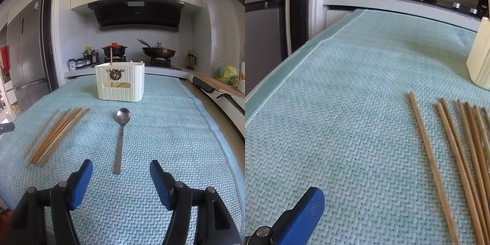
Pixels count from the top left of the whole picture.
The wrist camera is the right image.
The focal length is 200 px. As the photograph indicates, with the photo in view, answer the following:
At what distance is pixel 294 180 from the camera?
0.180 m

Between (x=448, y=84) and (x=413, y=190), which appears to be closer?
(x=413, y=190)

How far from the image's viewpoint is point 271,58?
2.969ft

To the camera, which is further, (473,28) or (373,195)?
(473,28)

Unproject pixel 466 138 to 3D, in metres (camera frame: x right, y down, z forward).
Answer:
(0.127, 0.021, 0.231)

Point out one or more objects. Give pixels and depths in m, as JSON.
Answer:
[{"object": "light green mat", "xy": [343, 113], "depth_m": 0.254}]

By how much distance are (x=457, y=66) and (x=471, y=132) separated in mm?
215

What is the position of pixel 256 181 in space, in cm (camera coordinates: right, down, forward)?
(-11.6, 5.7, 17.2)

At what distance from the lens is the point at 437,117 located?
26.0cm

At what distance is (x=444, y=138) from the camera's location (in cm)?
23.2

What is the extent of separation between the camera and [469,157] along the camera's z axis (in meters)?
0.210

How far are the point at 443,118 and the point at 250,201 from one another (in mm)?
253

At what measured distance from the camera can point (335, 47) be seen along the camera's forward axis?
0.406 meters

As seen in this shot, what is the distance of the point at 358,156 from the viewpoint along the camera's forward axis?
20.6cm

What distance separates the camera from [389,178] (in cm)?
18.8

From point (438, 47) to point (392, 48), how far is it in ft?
0.461

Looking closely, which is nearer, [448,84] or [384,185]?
[384,185]

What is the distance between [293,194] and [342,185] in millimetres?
49
